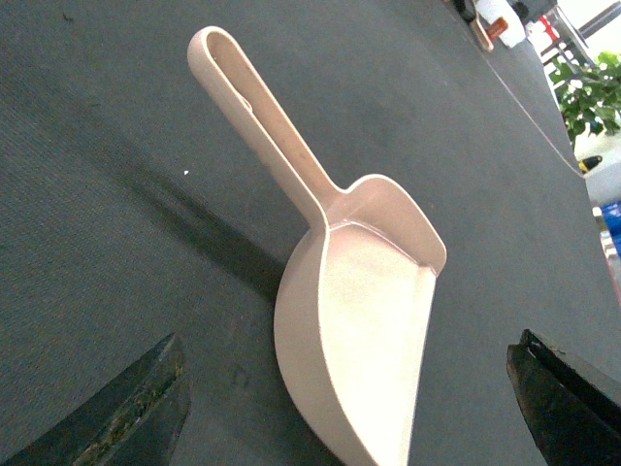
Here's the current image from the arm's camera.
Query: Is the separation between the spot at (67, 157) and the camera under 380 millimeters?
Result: yes
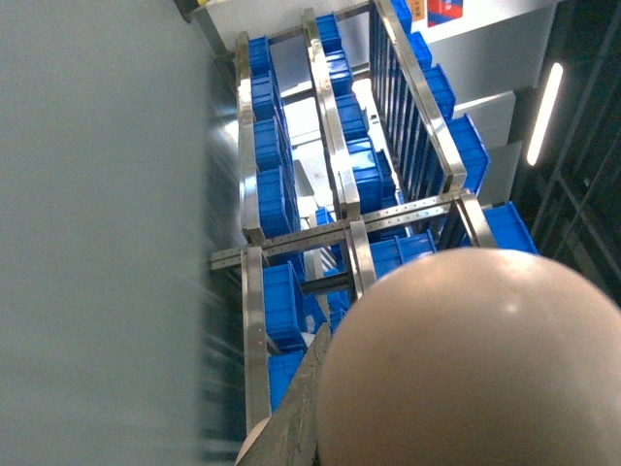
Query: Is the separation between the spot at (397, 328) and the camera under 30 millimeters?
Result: no
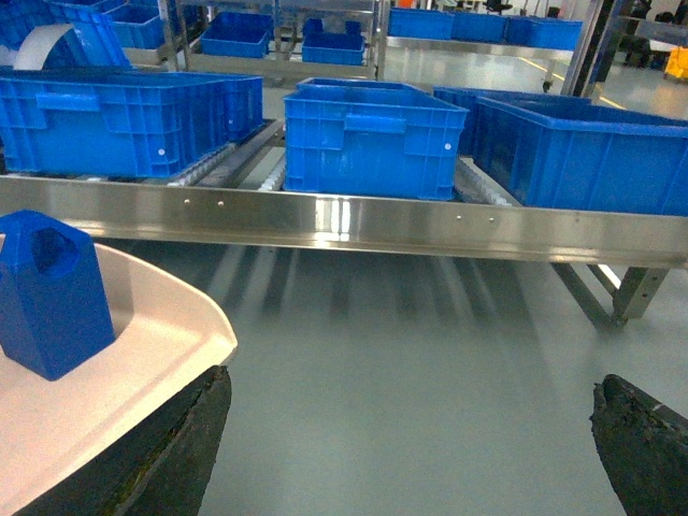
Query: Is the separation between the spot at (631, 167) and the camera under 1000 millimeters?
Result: yes
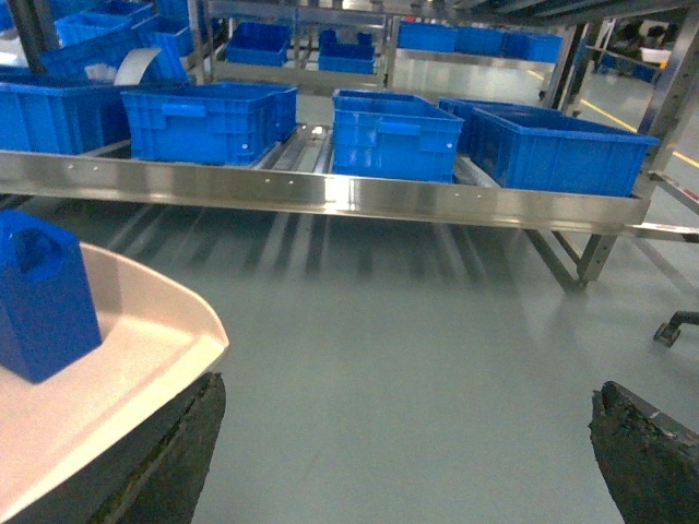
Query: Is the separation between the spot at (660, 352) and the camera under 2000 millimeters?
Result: yes
